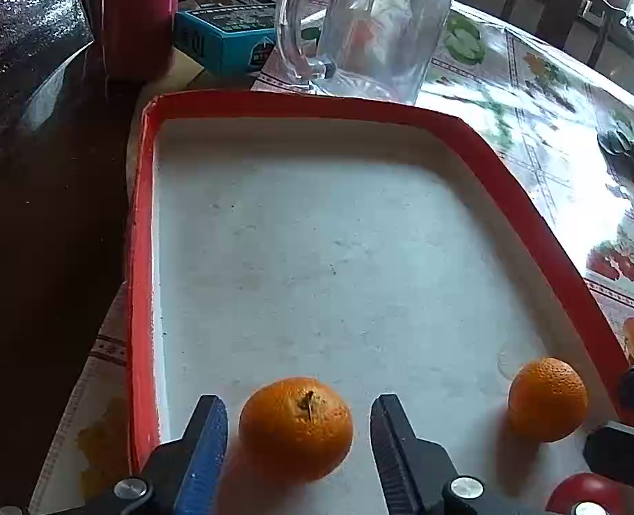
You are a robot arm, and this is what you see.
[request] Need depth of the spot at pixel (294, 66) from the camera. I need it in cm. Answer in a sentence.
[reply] Looking through the camera, the spot at pixel (294, 66) is about 24.7 cm away.
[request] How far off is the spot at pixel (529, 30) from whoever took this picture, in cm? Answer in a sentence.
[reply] In this image, the depth of the spot at pixel (529, 30) is roughly 125.7 cm.
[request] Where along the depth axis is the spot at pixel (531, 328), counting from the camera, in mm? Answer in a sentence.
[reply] Along the camera's viewing axis, the spot at pixel (531, 328) is 198 mm out.
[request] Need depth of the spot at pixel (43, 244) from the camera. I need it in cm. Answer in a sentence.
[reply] The distance between the lens and the spot at pixel (43, 244) is 20.5 cm.
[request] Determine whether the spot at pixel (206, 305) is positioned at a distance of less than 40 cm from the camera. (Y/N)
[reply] Y
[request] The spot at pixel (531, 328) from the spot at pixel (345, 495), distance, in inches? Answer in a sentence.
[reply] The straight-line distance between the spot at pixel (531, 328) and the spot at pixel (345, 495) is 5.1 in.
